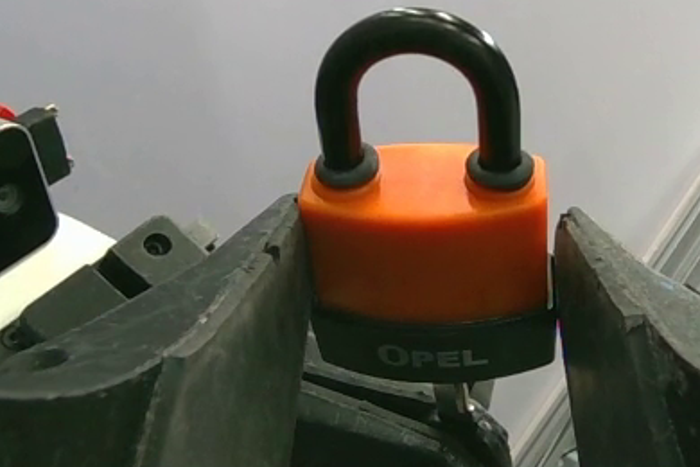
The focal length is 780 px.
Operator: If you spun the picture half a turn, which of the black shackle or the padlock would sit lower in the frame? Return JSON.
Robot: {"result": "the black shackle"}
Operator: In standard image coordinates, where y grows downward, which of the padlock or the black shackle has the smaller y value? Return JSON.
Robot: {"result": "the black shackle"}
